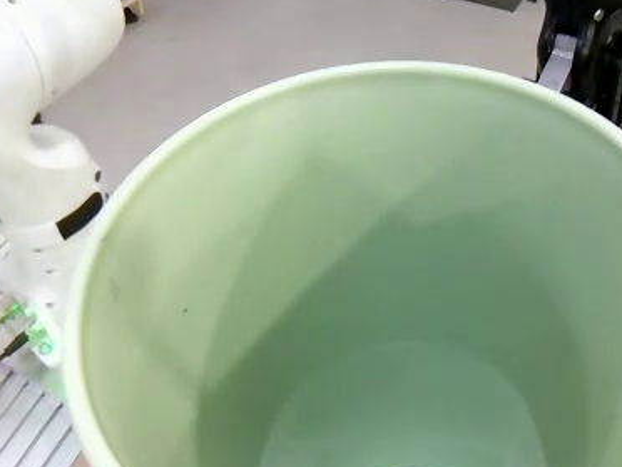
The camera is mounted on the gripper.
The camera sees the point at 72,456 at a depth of 578 mm.
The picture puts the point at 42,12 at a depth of 457 mm.
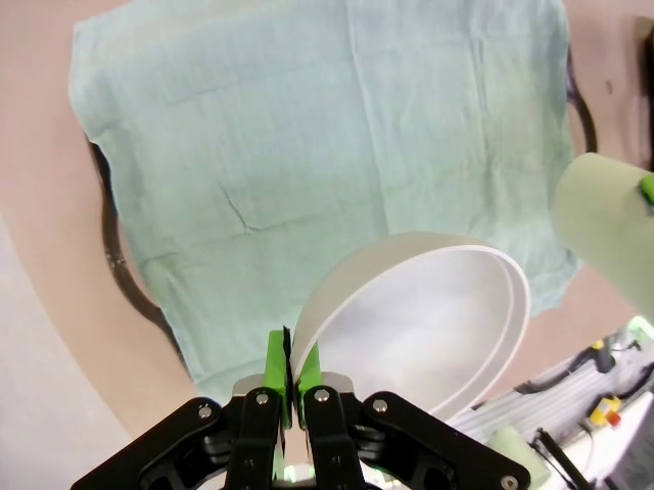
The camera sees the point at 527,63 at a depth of 255 mm.
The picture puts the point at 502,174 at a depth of 294 mm.
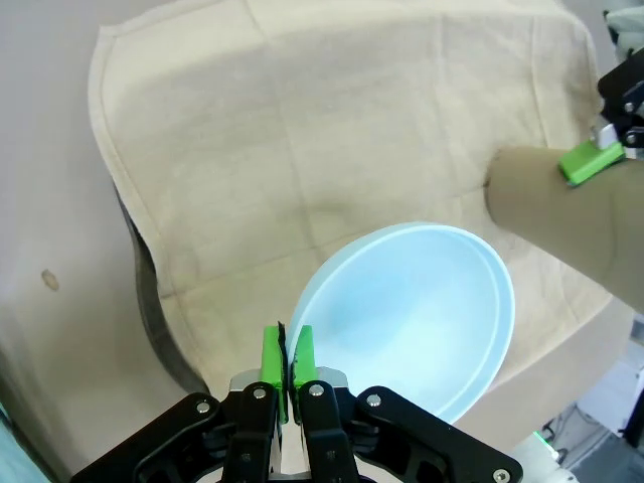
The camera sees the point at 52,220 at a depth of 194 mm.
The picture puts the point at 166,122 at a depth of 190 mm.
